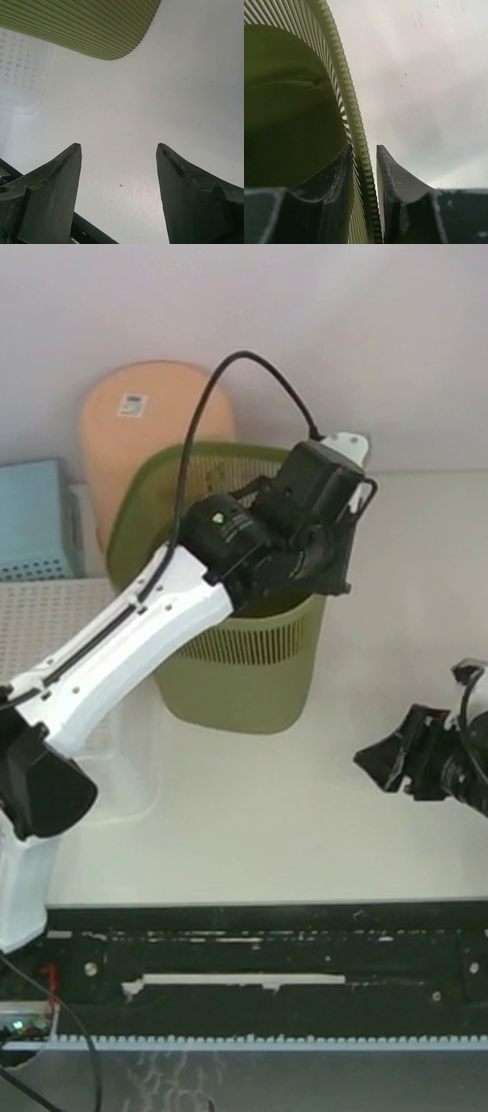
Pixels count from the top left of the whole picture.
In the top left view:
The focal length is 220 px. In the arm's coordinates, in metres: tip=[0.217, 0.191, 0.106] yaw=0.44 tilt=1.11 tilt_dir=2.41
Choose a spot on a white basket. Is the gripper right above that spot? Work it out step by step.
White basket: pixel (0, 66)
Where the gripper would land: (181, 144)
Error right in the image ~ -0.274 m
Error up in the image ~ 0.125 m
Image right, in the arm's axes = (cos(yaw), sin(yaw)) = (cos(0.44), sin(0.44)) = (0.905, 0.426)
Image up, in the arm's axes = (-sin(yaw), cos(yaw)) = (-0.426, 0.905)
Move = error right * image right + error up * image up = -0.274 * (0.905, 0.426) + 0.125 * (-0.426, 0.905) = (-0.301, -0.004) m
Goal = tip + move = (0.217, 0.191) + (-0.301, -0.004) = (-0.084, 0.187) m
Length of the move = sqrt((-0.301)**2 + (-0.004)**2) = 0.301 m
Lined up (within 0.02 m)? 0.301 >= 0.02, so no
